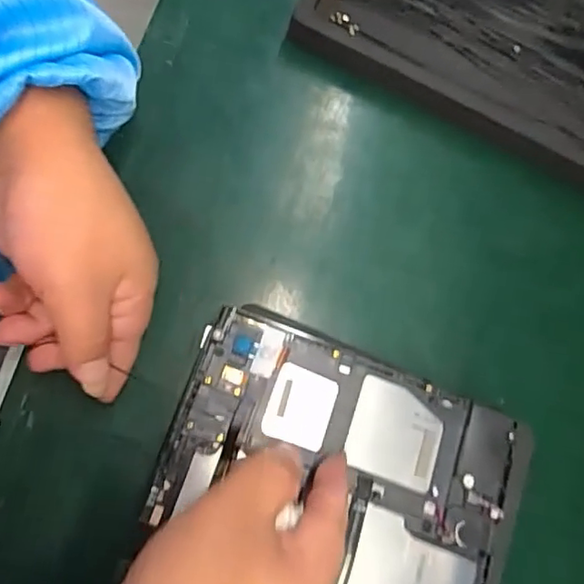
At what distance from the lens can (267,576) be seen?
195mm

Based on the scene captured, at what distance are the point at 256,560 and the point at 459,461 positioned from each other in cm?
11.9

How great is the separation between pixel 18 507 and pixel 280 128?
9.49 inches

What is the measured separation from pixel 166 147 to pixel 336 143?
3.96 inches

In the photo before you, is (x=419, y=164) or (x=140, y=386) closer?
(x=140, y=386)

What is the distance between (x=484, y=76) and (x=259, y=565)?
0.979 feet

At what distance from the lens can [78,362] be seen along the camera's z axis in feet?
0.799

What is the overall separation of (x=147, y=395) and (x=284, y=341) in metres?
0.077

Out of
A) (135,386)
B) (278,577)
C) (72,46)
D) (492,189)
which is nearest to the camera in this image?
(278,577)

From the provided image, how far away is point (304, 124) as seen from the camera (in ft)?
1.096

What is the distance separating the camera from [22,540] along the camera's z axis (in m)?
0.268

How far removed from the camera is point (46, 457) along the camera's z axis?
0.278 m

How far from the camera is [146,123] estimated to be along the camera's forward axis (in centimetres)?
31.0

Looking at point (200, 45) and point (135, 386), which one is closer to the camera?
point (135, 386)

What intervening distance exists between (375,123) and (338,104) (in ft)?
0.083

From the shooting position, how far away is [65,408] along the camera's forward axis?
284 millimetres

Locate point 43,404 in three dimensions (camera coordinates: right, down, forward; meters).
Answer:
(-0.125, 0.055, 0.282)

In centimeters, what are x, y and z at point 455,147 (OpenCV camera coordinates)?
(9.7, -8.8, 34.1)

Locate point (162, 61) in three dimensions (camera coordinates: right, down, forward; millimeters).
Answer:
(-81, -144, 335)

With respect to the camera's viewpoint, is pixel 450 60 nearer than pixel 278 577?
No

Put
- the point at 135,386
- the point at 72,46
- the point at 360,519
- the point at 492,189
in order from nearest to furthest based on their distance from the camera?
1. the point at 72,46
2. the point at 360,519
3. the point at 135,386
4. the point at 492,189

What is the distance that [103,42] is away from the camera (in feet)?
0.773

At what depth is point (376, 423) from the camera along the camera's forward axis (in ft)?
0.912
